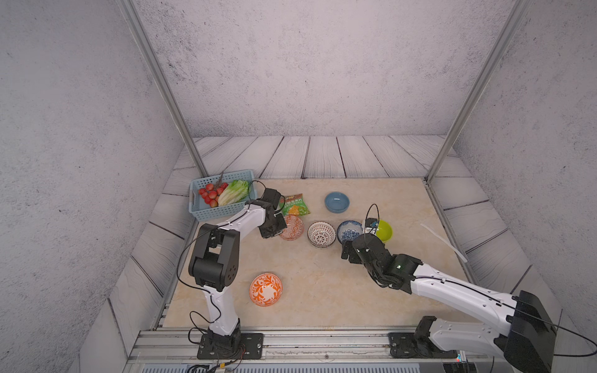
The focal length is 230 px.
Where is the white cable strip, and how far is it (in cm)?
(457, 253), 96.6 cm
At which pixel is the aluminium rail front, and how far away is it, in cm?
(277, 345), 76.0 cm
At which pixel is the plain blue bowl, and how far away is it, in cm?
(336, 202), 111.3 cm
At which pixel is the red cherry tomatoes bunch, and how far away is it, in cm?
(210, 194), 112.2 cm
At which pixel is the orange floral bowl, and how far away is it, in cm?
(266, 289), 85.4 cm
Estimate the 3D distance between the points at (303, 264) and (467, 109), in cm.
90.8
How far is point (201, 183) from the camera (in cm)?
115.0
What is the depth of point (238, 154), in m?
1.158
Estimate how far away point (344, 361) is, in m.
0.721
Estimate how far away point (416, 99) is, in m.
0.954
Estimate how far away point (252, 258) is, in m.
0.954
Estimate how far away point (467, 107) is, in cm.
94.8
